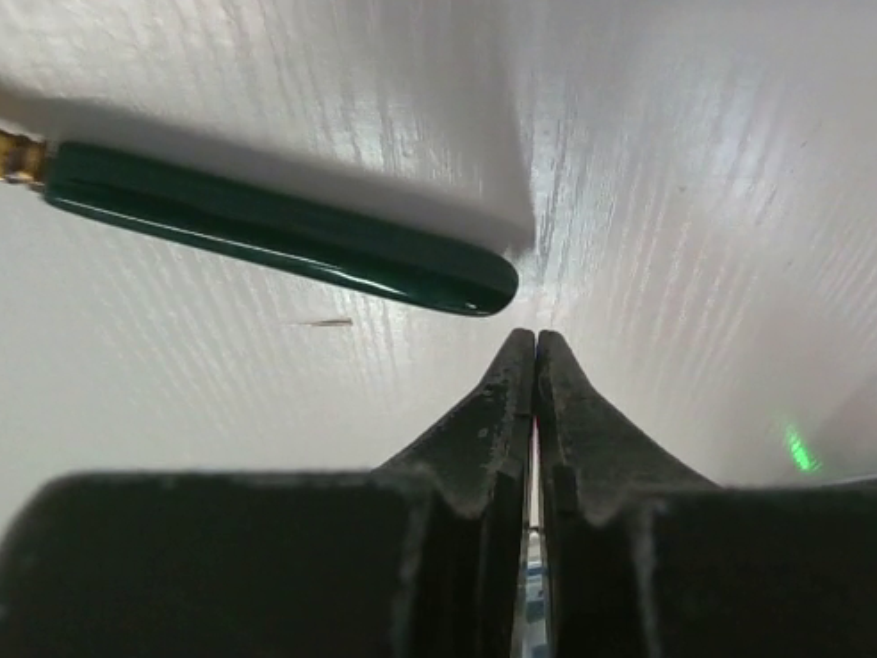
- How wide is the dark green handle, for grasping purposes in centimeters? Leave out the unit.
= 1.2
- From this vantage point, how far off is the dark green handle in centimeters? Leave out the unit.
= 10.7
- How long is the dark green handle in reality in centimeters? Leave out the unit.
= 8.1
